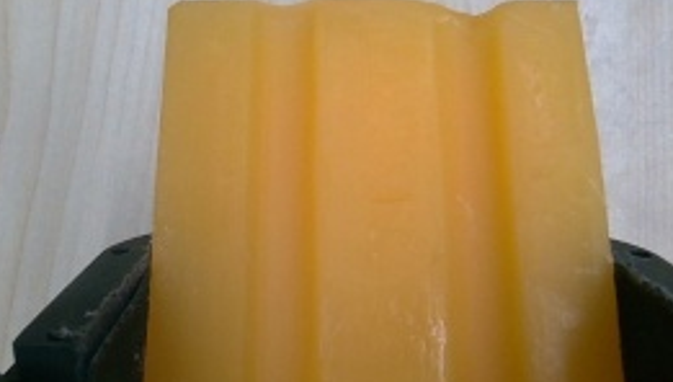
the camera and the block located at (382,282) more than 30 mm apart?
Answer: Yes.
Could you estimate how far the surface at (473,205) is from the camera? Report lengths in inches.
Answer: 3.1 in.
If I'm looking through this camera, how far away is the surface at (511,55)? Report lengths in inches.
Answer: 3.3 in.
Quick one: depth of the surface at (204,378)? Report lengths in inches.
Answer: 2.9 in.
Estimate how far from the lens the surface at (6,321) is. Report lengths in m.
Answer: 0.167 m.
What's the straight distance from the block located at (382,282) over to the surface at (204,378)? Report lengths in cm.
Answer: 2.7 cm.
